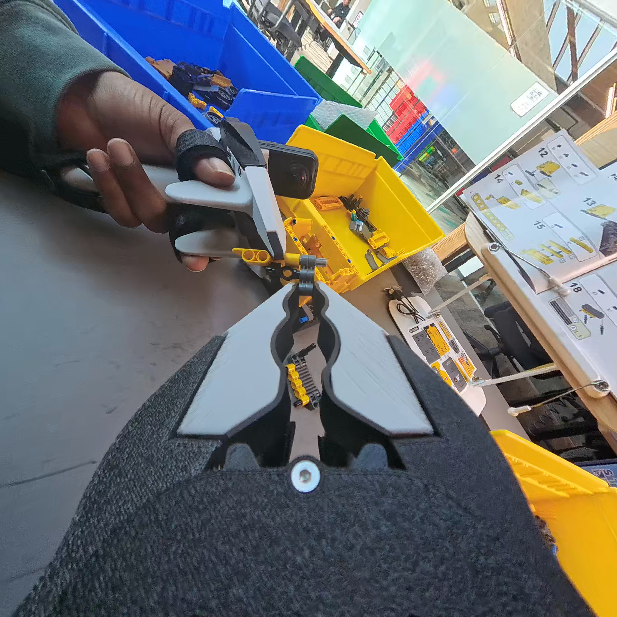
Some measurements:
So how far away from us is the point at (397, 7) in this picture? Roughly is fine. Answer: About 408 cm.
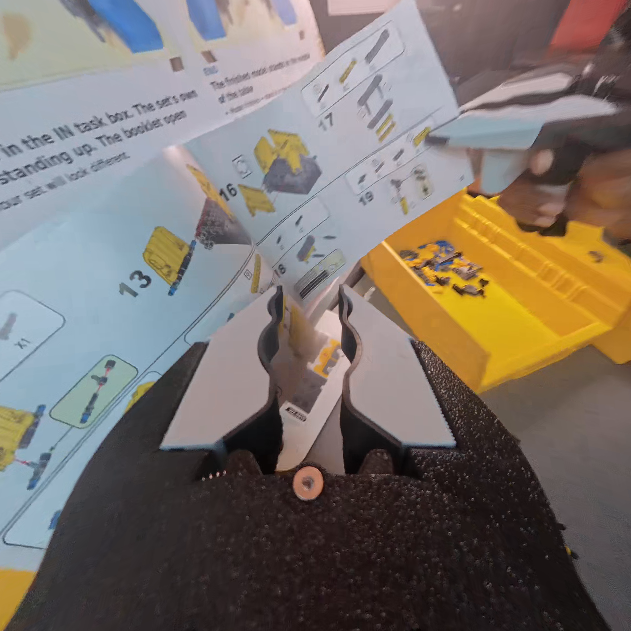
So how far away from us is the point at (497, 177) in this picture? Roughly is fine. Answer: About 20 cm.
